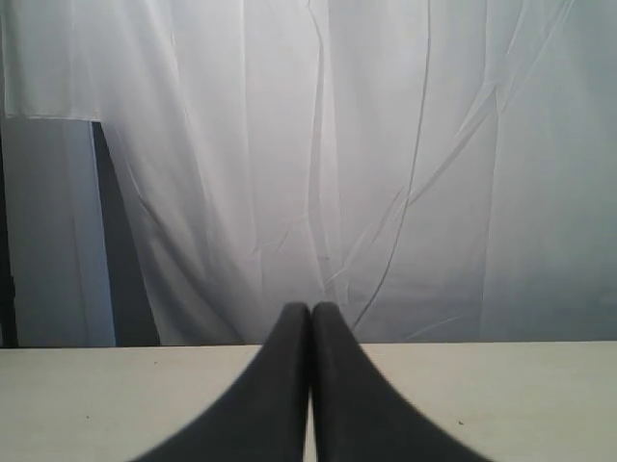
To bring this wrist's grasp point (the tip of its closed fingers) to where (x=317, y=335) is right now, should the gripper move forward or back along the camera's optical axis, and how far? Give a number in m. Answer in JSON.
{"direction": "back", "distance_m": 0.022}

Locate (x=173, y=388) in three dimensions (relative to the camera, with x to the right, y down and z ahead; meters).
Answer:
(-0.162, 0.217, 0.578)

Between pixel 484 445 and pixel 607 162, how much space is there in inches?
21.59

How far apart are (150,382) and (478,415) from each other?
1.286 ft

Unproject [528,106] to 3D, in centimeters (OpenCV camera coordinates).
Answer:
(36.7, -17.1, 79.3)

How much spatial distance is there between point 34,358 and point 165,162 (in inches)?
13.32

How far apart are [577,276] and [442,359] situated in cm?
35.0

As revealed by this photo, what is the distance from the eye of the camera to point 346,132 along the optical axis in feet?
2.553

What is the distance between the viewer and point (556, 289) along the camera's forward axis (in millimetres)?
847

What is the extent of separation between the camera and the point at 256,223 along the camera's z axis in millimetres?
798

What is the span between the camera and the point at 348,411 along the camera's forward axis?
0.072m

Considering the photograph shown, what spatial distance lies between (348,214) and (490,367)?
31.2 centimetres

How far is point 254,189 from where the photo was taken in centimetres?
78.7

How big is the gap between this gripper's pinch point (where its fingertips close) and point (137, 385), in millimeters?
538

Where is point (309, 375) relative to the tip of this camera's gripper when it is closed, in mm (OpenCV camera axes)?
(-1, 3, -20)

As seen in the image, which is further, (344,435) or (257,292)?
(257,292)

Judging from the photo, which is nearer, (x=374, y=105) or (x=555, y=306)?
(x=374, y=105)

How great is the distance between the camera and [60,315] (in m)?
0.857

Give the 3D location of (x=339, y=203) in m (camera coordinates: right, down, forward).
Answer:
(0.055, -0.010, 0.797)

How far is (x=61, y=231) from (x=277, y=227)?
14.64 inches

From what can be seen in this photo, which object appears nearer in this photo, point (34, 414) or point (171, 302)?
point (34, 414)

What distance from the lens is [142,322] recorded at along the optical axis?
2.952ft

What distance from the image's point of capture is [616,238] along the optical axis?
2.701ft

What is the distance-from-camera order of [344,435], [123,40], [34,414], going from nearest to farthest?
[344,435], [34,414], [123,40]

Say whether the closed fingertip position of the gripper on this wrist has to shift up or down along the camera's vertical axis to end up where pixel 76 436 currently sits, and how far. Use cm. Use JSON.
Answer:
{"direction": "down", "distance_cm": 20.4}

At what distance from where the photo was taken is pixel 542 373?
2.095ft

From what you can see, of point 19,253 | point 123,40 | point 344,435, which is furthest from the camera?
point 19,253
